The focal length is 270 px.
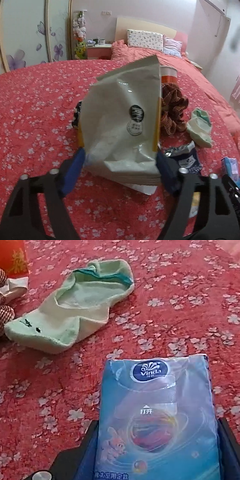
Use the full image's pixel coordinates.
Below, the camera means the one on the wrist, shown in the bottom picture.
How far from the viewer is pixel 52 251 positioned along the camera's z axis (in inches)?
12.77

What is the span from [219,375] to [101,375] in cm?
7.3

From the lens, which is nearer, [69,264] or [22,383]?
[22,383]

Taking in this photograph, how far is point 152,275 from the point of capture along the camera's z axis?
9.18 inches

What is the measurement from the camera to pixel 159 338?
17.7 cm

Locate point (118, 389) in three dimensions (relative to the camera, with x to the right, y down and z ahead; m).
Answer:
(-0.001, 0.013, 0.113)

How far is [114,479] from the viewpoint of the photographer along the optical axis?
0.092 metres

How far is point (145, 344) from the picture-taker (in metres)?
0.176

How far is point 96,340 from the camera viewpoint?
189mm

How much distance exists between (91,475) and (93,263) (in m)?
0.194

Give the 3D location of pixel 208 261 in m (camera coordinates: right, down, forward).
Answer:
(0.084, -0.097, 0.237)

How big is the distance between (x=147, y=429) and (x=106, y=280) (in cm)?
15.7

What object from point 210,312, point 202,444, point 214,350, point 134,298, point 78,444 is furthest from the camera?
point 134,298

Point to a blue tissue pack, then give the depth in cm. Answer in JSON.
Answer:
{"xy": [157, 424], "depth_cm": 9.8}

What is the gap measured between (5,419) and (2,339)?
0.272ft

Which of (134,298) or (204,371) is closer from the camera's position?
(204,371)

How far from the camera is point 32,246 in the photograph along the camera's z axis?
1.176ft

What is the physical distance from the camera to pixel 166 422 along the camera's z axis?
0.321 ft
